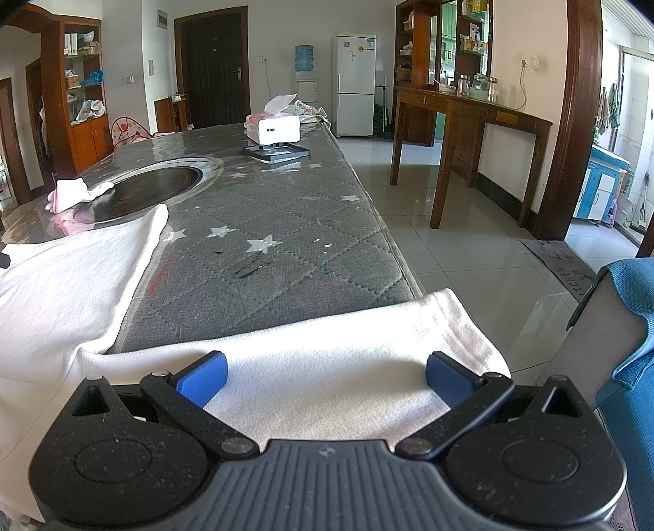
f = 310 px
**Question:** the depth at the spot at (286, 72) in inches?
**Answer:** 142.1 inches

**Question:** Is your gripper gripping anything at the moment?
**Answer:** No, my gripper is open with nothing held between its jaws, though white fabric lies just beyond it.

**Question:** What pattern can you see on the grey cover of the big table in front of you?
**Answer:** It has light-coloured stars on a quilted grey surface.

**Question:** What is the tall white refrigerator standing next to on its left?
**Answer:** A water dispenser with a blue bottle

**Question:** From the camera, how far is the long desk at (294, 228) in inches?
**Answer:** 11.0 inches

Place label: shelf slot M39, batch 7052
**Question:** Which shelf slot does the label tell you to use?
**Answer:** Slot M39

